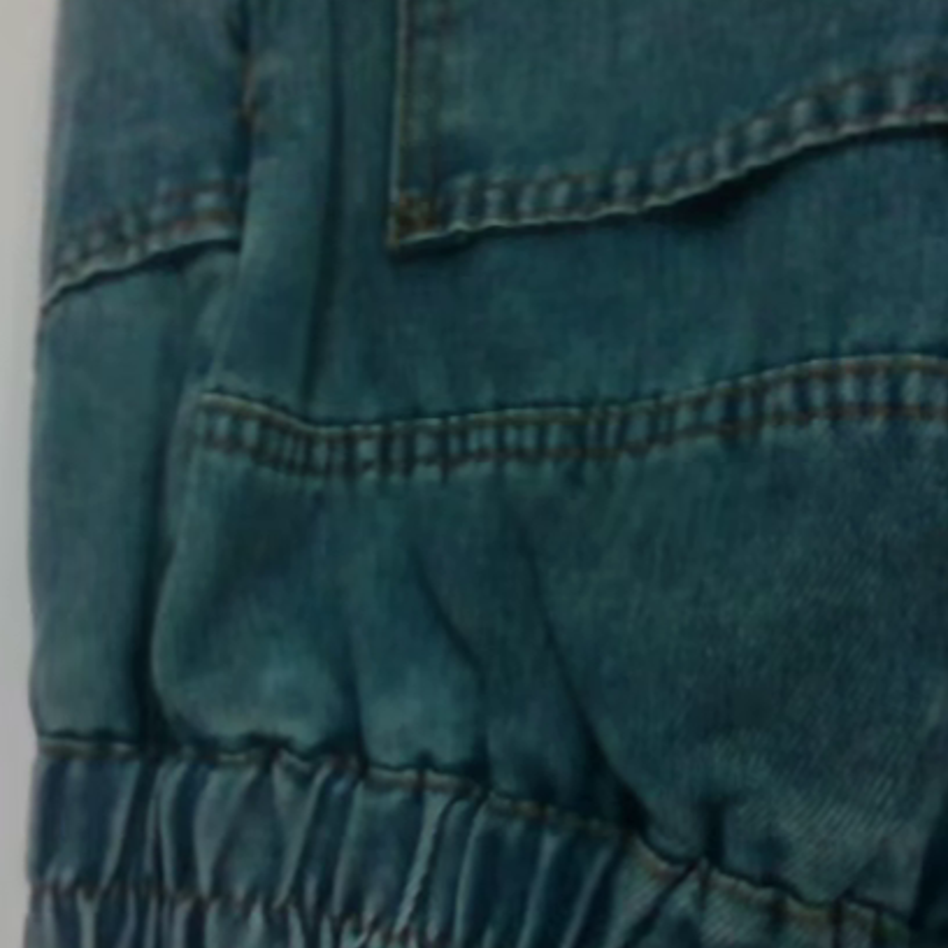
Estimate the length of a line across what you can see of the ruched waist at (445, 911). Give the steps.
Real span ≈ 13.0 cm
Edges: (33, 891), (918, 934)
Apparent span = √((918 - 33)² + (934 - 891)²) = 886 px
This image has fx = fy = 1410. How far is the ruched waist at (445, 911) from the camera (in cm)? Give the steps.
Depth = focal length × real span / apparent span = 1410 × 13.0 / 886 = 20.7 cm
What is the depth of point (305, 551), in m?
0.225
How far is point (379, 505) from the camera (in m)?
0.229
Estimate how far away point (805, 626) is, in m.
0.186
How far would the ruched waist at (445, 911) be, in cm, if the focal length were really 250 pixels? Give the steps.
Depth = focal length × real span / apparent span = 250 × 13.0 / 886 = 3.7 cm
